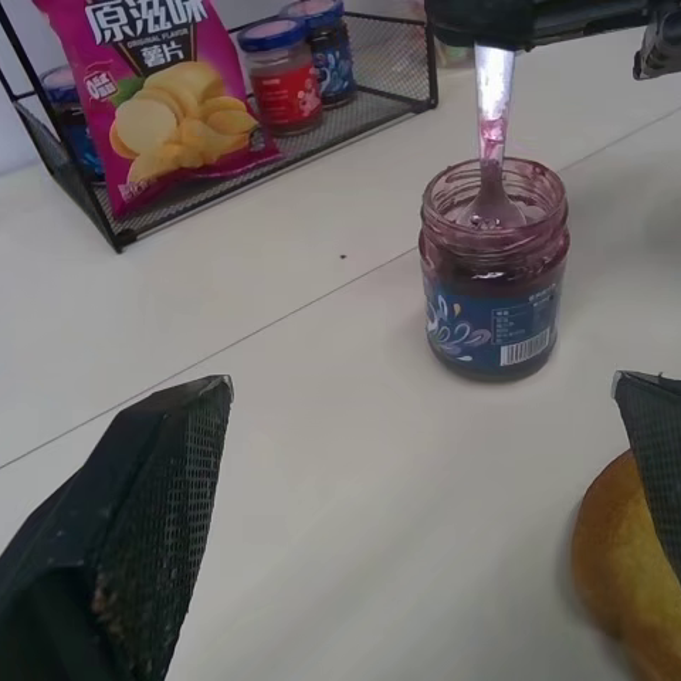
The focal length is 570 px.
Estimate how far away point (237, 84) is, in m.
0.409
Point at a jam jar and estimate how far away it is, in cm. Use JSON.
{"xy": [490, 280], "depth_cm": 21.6}
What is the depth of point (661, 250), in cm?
30.9
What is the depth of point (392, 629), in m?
0.181
